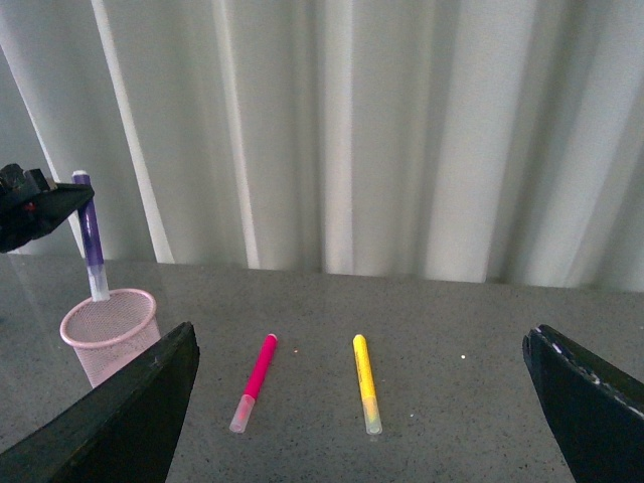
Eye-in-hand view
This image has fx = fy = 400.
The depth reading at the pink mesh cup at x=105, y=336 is 43.6cm.
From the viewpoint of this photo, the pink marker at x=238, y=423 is 40.3cm away.
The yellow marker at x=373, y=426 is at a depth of 39.8cm.
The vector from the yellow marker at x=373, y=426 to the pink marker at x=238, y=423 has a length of 13.6cm.
